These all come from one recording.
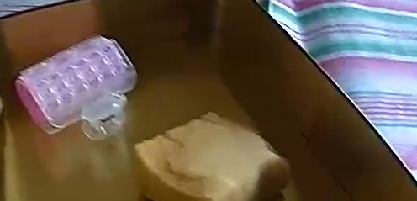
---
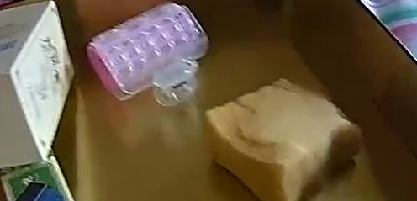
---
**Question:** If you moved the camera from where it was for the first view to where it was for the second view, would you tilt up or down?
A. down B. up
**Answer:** A. down

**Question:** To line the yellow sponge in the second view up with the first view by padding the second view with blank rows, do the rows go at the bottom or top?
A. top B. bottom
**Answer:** A. top

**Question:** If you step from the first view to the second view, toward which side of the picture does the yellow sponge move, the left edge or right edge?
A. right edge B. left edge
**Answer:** A. right edge

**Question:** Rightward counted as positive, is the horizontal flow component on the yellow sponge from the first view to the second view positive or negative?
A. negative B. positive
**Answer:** B. positive

